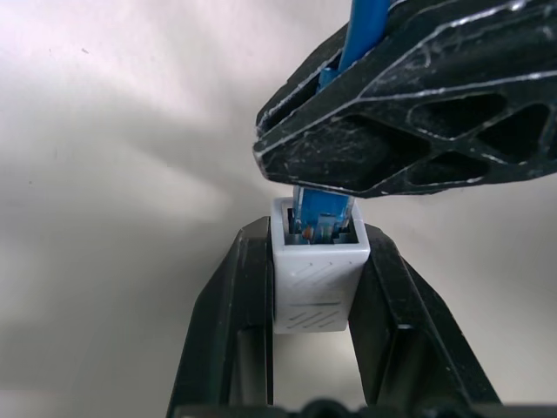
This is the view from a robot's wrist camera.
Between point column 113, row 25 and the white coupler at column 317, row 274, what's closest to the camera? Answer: The white coupler at column 317, row 274 is closest.
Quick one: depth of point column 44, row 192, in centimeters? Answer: About 9.0 centimeters from the camera.
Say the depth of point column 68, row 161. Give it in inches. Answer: About 3.7 inches.
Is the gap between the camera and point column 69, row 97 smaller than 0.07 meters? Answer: no
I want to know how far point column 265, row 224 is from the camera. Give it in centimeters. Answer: 8.7 centimeters.
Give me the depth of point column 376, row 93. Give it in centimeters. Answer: Close to 5.4 centimeters.
